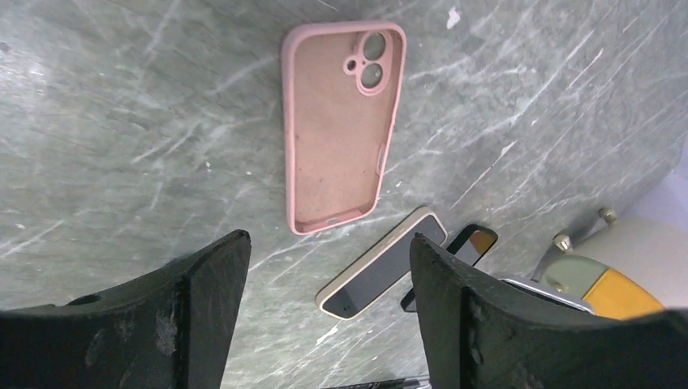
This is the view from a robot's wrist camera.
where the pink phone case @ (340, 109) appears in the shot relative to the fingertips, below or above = above
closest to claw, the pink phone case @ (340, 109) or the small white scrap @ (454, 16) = pink phone case
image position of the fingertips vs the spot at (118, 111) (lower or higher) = lower
